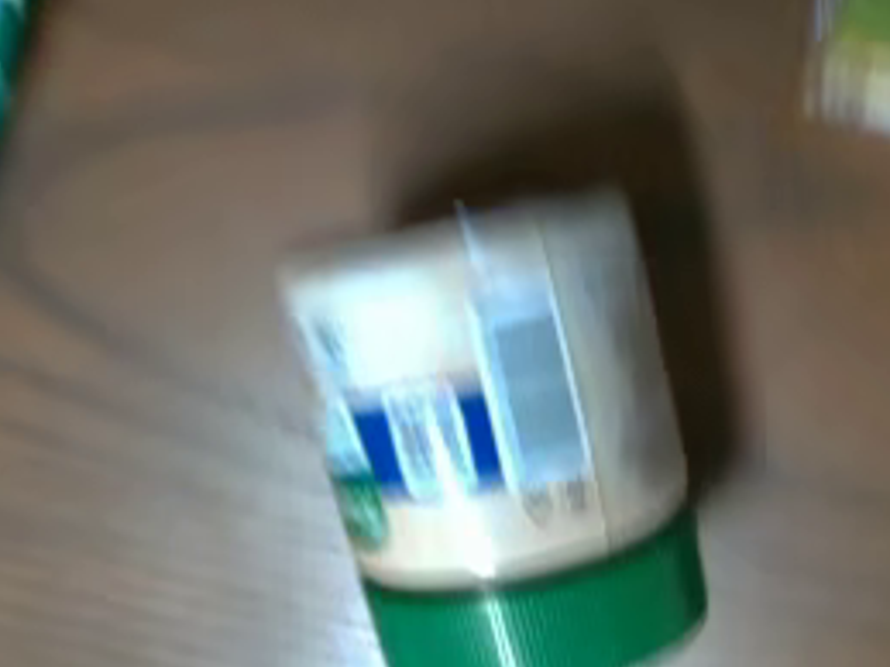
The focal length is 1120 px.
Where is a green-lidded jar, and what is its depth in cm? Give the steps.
Pixel: (482, 342)
Edge pixels: (337, 498), (674, 416)
Size in pixels = sqrt((674 - 337)**2 + (498 - 416)**2) = 347 px
Physical size ~ 6.1 cm
Distance from the camera = focal length * physical size / size in pixels = 1120 * 6.1 / 347 = 19.7 cm
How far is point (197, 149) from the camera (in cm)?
24.7
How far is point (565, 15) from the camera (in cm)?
23.0
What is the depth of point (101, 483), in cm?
26.8
